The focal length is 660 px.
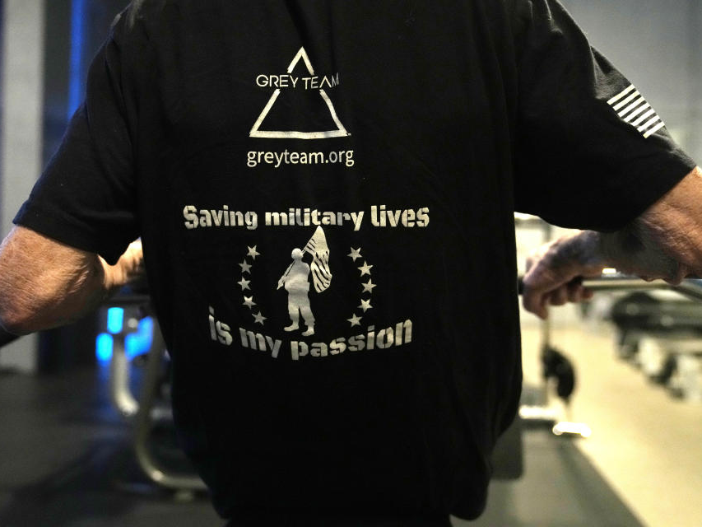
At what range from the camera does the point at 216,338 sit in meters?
0.63

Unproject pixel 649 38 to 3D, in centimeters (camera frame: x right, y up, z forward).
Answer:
(197, 149, 435)

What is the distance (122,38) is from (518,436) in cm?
168

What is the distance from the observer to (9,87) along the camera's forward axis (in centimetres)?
388

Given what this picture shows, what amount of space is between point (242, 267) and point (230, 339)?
0.07m

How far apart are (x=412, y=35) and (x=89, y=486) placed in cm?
220

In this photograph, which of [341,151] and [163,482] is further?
[163,482]

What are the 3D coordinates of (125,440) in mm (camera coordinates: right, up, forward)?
(-980, -767, 2888)

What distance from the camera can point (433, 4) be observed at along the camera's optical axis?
0.59 m

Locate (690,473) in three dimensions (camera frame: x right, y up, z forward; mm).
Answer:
(1280, -789, 2482)

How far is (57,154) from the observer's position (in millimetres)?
619

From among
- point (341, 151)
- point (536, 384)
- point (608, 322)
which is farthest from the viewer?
point (608, 322)

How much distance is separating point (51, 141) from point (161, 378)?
204cm

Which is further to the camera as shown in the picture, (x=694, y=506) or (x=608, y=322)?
(x=608, y=322)

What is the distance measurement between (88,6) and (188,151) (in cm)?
392

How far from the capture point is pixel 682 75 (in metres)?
4.62

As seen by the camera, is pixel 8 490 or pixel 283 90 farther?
pixel 8 490

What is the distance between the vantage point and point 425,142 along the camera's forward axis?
580 millimetres

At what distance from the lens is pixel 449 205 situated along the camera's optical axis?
0.60m

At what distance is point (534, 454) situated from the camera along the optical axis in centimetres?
266

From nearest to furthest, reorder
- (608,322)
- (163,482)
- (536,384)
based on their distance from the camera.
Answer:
1. (163,482)
2. (536,384)
3. (608,322)

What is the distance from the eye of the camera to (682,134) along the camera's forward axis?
15.0 feet

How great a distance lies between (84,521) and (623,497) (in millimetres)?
1761
